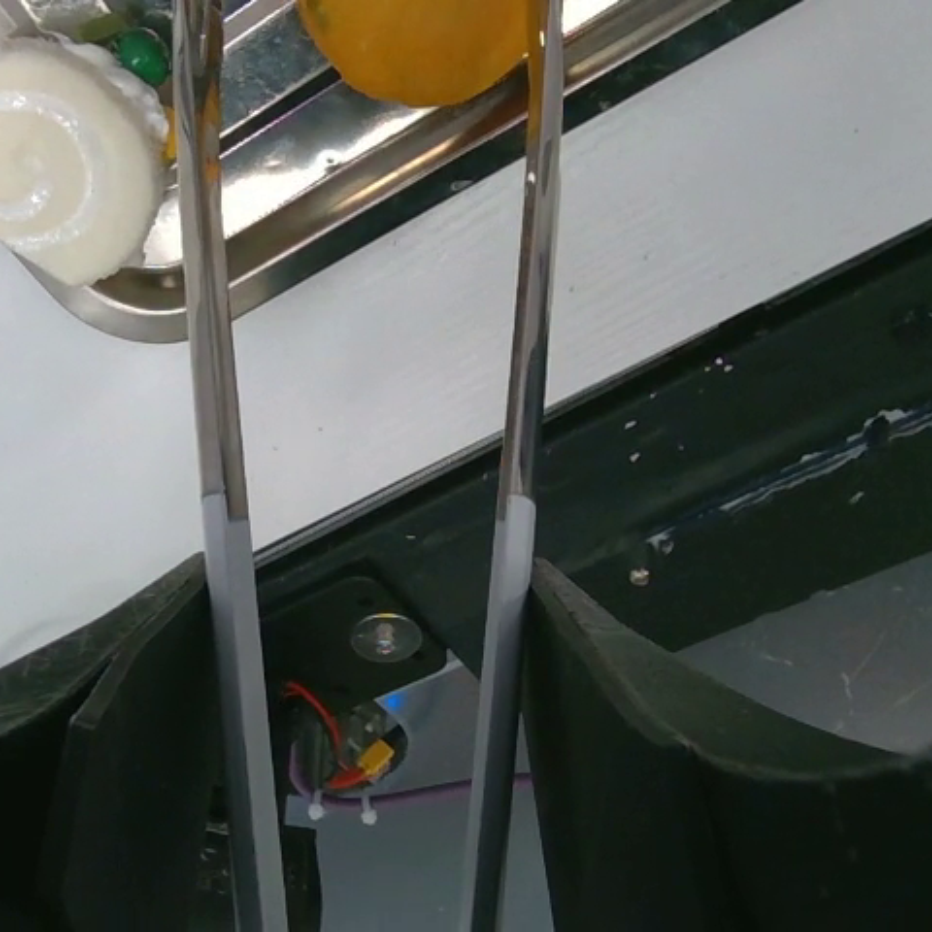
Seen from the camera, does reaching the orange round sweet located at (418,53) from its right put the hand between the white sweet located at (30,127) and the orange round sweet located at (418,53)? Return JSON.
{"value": "no"}
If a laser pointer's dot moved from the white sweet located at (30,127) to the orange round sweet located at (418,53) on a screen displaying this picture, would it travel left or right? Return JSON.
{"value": "right"}
